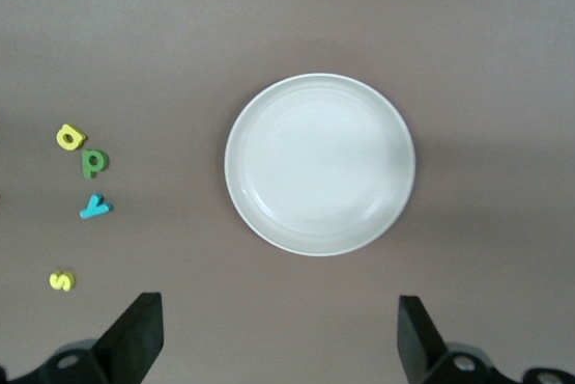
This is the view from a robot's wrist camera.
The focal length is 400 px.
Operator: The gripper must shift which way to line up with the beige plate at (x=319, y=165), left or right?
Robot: right
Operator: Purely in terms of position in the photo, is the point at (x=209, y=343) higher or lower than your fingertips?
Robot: lower
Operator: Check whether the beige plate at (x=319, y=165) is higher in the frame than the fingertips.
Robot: yes
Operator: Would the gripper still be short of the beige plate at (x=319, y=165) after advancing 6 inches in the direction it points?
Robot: yes
